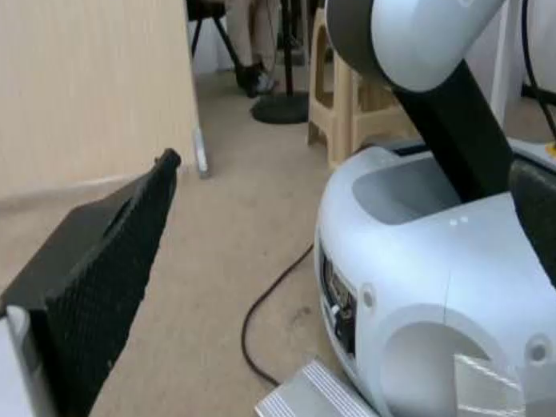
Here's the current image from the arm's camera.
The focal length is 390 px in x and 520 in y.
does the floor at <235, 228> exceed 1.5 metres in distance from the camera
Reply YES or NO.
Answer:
NO
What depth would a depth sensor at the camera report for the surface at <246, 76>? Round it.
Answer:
2.2 metres
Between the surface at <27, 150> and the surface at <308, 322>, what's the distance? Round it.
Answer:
1.1 metres
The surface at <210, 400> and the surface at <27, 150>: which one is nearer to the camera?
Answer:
the surface at <210, 400>
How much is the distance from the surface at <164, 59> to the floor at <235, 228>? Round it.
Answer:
0.6 metres
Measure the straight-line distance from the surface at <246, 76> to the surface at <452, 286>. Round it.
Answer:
1.9 metres
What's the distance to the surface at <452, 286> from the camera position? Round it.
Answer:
0.5 metres
